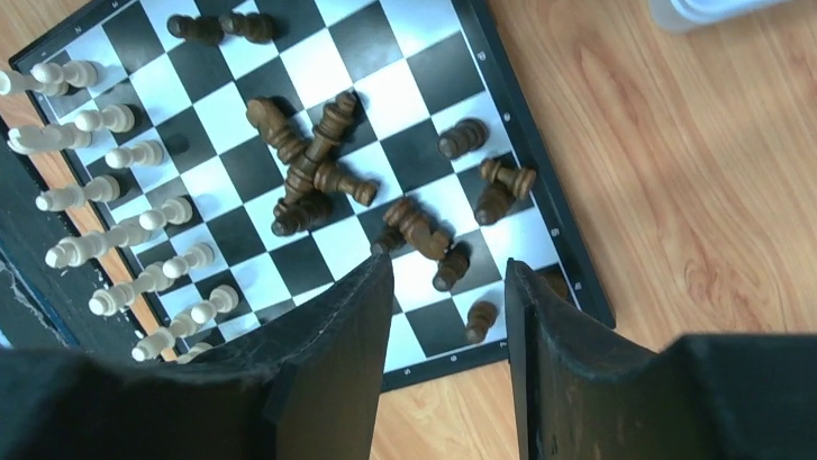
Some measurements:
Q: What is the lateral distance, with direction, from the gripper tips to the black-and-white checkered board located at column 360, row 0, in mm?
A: left: 48mm
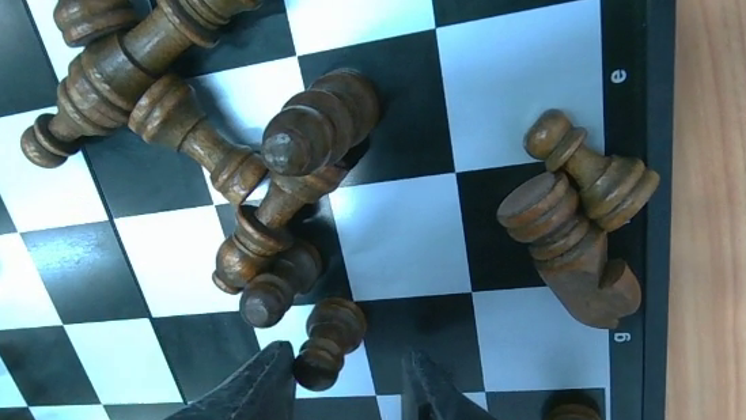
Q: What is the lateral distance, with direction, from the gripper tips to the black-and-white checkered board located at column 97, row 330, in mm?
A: left: 79mm
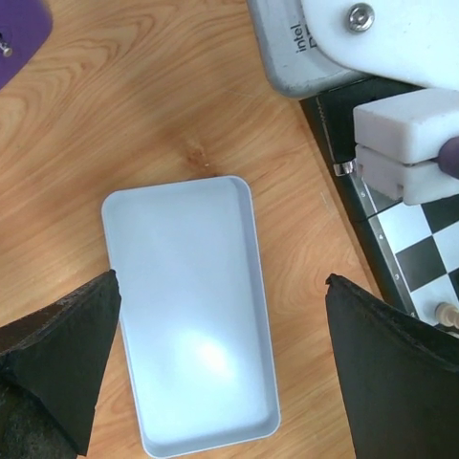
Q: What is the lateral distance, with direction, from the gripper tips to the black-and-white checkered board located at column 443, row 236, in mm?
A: right: 158mm
